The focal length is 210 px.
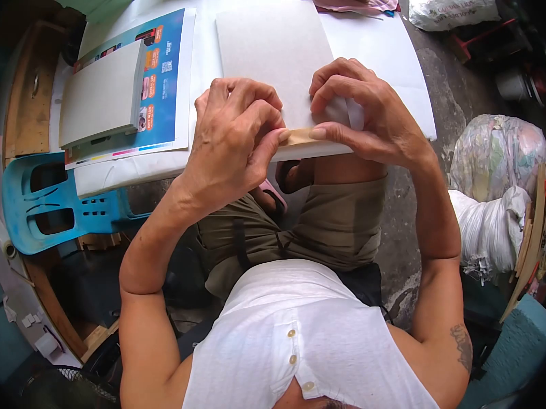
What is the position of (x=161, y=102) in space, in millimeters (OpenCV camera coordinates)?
(-147, -135, 225)

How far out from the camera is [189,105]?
0.743ft

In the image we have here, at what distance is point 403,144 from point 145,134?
305 mm

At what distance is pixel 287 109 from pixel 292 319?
0.268 meters

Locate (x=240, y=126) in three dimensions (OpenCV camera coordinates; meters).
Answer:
(-0.027, -0.065, 0.164)

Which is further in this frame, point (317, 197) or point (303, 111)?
point (317, 197)

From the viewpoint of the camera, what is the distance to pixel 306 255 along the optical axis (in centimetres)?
45.2

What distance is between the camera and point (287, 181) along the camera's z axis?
68.5cm

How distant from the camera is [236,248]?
468mm

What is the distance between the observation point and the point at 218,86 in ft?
0.588

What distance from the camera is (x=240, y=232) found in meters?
0.463

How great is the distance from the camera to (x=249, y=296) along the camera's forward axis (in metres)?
0.365

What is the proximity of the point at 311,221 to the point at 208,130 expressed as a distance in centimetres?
31.4

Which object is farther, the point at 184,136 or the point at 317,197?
the point at 317,197

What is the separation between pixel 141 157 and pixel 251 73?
18.1cm

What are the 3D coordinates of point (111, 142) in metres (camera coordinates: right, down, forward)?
(-0.241, -0.092, 0.234)

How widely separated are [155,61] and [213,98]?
5.88 inches

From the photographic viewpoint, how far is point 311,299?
1.055 ft

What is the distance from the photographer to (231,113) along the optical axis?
6.86 inches

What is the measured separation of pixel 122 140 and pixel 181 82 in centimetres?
12.1
